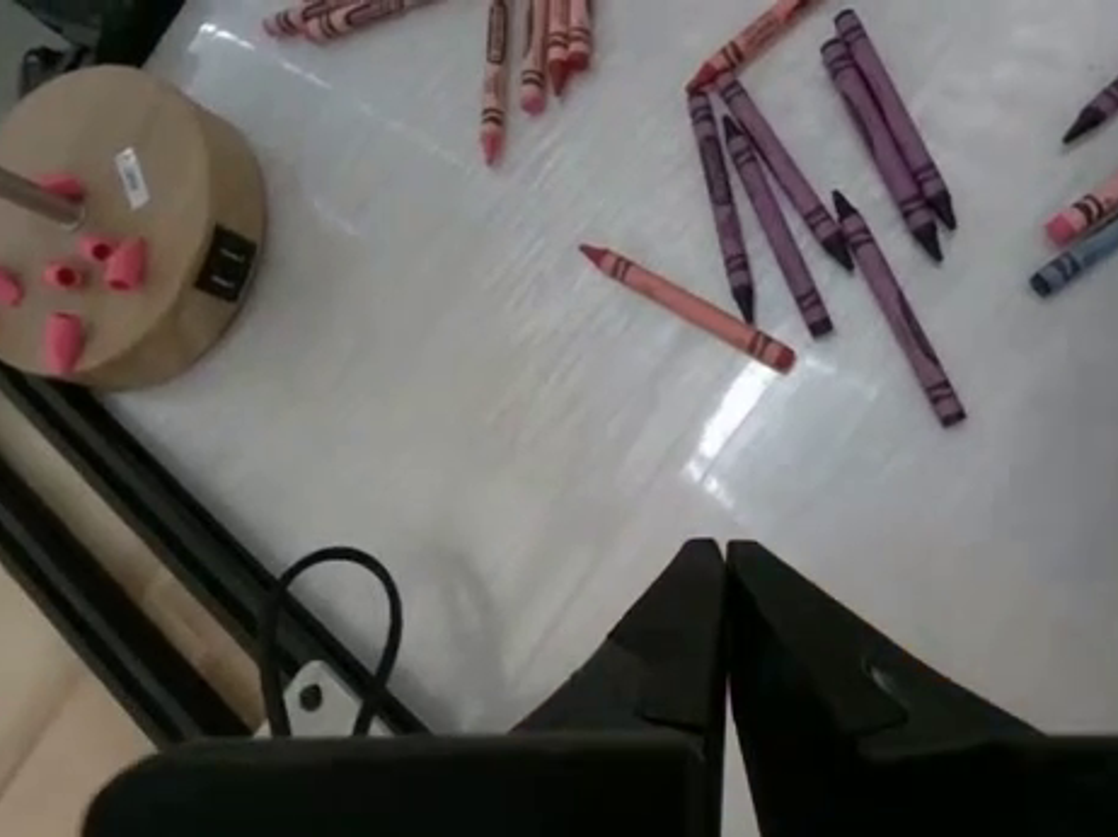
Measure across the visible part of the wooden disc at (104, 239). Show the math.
True size ≈ 12.6 cm
Opposite edges: (37, 373), (178, 92)
Size in pixels = √((178 - 37)² + (373 - 92)²) = 314 px
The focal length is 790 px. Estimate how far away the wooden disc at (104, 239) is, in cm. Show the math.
Depth = focal length × true size / size in pixels = 790 × 12.6 / 314 = 31.7 cm
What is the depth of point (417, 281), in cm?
31.1
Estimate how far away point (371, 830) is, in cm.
3.7
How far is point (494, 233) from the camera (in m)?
0.30
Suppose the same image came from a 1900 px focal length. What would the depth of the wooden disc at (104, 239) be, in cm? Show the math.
Depth = focal length × true size / size in pixels = 1900 × 12.6 / 314 = 76.2 cm
